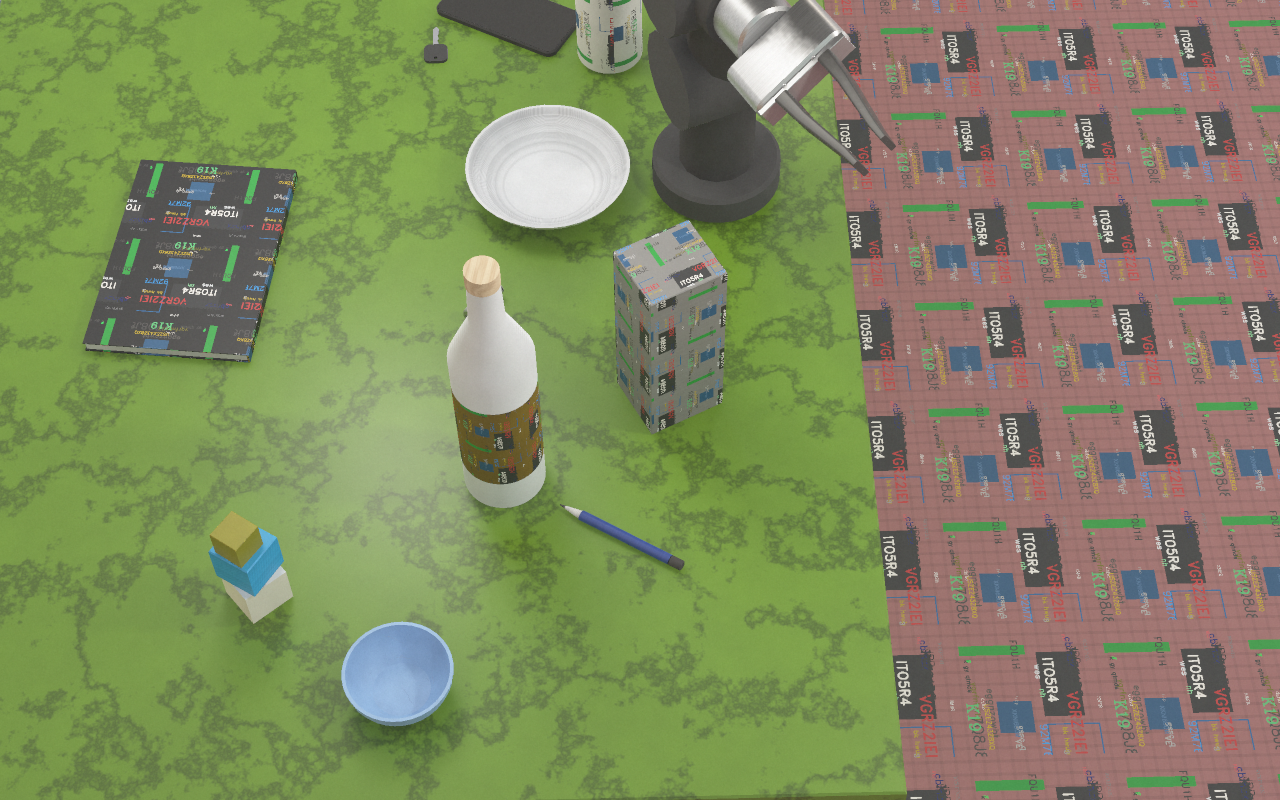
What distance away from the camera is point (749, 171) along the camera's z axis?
2.045 metres

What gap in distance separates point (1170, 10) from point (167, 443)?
2.110m

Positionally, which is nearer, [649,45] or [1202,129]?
[649,45]

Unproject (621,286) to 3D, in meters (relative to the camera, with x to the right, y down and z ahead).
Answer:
(-0.016, -0.101, 1.795)

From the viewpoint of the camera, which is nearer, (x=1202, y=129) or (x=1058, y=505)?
(x=1058, y=505)

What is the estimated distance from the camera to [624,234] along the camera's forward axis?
2.044m

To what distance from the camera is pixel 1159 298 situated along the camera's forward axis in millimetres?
3028

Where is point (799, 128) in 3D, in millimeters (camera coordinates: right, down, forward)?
(168, -286, 2126)

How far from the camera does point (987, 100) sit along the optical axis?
326.6 cm

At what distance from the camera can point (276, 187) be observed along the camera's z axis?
6.787 feet

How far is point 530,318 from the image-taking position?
1983 millimetres

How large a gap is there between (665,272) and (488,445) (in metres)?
0.217

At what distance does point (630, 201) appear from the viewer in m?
2.070

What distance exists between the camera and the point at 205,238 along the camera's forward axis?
6.661 ft

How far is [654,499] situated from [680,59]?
41.4 centimetres

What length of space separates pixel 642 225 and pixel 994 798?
38.07 inches

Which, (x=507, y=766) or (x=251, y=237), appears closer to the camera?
(x=507, y=766)
